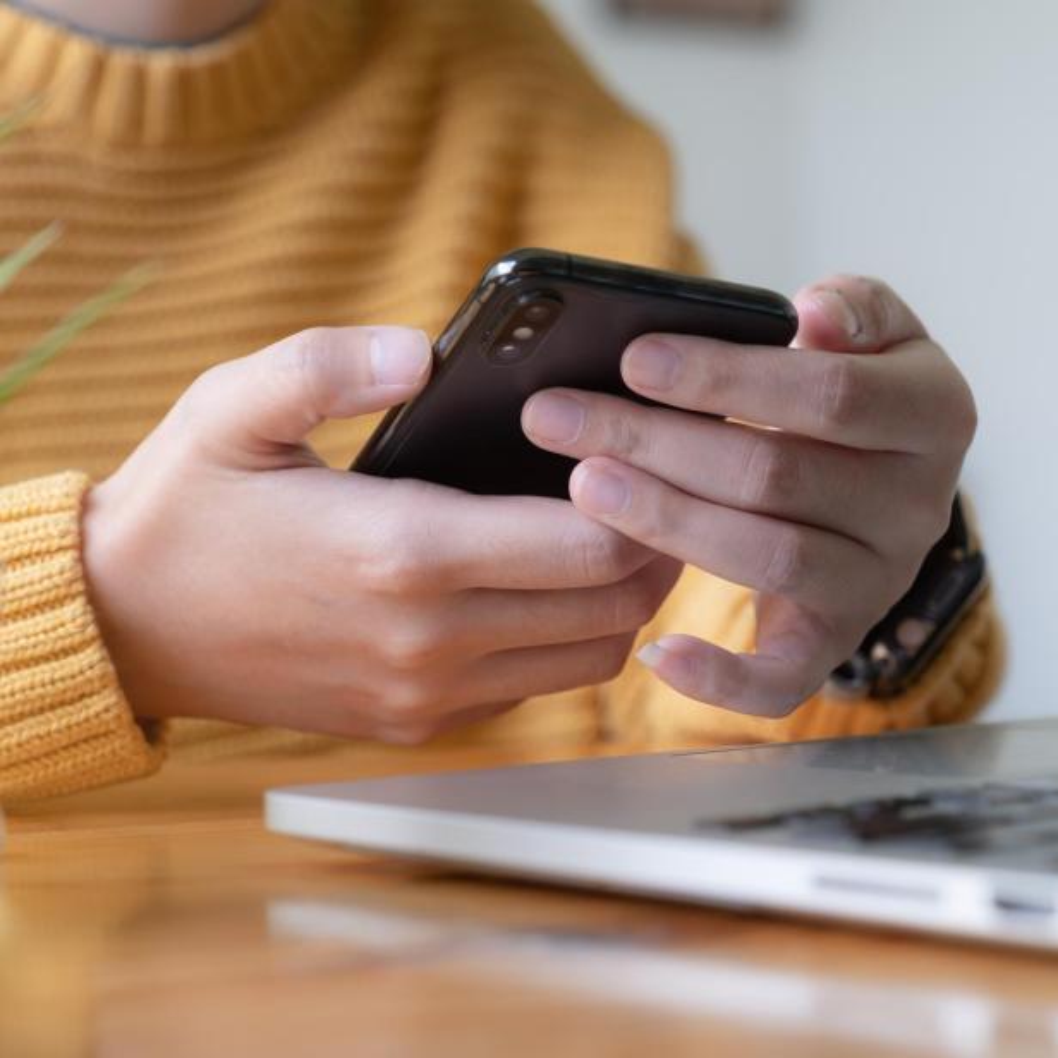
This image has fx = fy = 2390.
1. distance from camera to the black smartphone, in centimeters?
63.2 cm
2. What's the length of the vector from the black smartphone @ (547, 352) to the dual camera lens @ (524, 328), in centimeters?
1.8 cm
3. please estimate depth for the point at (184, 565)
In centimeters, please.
72.3 cm
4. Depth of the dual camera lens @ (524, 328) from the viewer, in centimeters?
61.5 cm
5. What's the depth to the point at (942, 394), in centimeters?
70.5 cm
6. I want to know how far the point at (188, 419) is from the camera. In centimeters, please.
70.1 cm
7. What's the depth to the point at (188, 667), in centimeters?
74.2 cm
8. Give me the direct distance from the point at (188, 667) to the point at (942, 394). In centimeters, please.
24.5 cm
